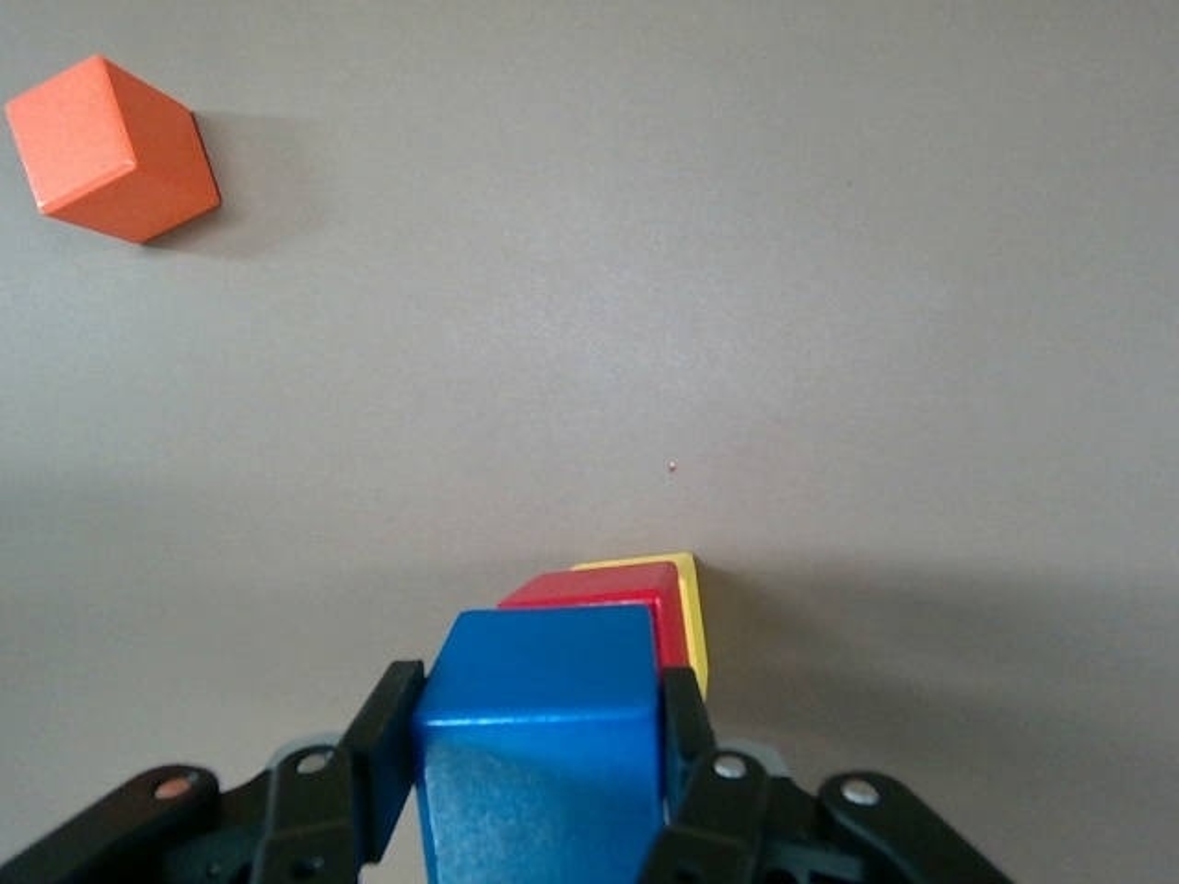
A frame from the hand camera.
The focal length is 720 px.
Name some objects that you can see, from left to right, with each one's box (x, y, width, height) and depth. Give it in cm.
1. orange cube: [6, 55, 213, 188]; 28.7 cm
2. red cube: [497, 562, 192, 108]; 20.1 cm
3. yellow cube: [573, 552, 136, 144]; 26.6 cm

